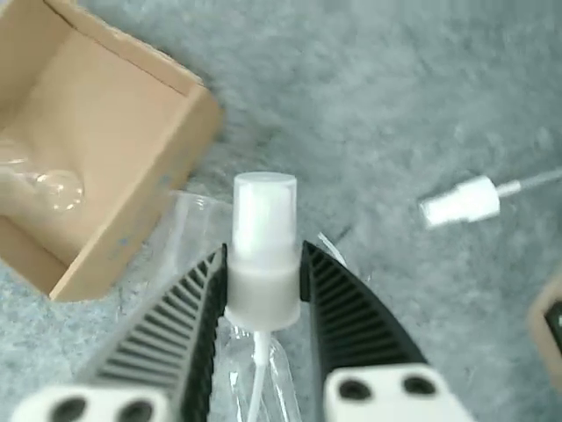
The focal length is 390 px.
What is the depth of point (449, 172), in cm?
27.8
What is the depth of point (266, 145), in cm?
30.7
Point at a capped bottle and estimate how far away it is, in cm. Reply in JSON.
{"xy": [261, 294], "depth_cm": 12.2}
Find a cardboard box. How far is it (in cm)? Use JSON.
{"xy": [132, 184], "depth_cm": 26.4}
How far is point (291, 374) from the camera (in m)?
0.272
